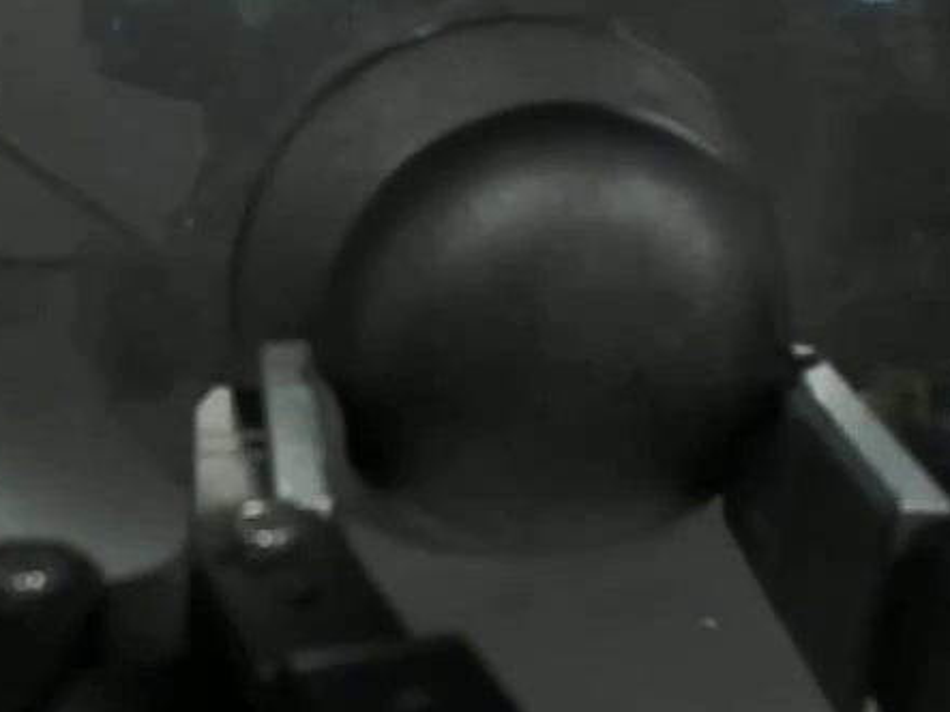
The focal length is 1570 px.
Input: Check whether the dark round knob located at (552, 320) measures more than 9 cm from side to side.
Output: No.
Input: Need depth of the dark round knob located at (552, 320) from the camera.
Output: 16 cm.
